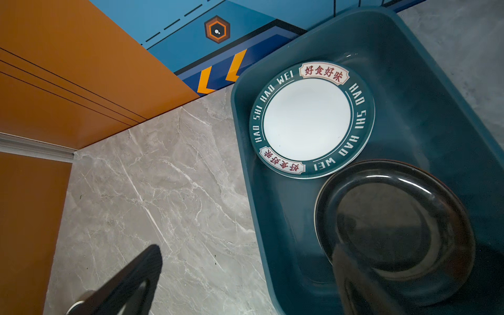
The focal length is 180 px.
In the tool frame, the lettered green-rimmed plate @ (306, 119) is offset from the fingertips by 9 cm to the right, 1 cm up and 22 cm forward.
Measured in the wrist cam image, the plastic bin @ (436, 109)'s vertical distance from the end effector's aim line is 4 cm up.
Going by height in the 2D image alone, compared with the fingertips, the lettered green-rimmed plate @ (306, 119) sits higher.
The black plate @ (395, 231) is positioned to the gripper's right.
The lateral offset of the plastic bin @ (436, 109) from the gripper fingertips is 22 cm to the right.
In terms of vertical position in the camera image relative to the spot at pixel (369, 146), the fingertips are further down.
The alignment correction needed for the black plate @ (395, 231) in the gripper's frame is 18 cm to the right and 9 cm down.
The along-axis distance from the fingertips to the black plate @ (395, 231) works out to 9 cm.
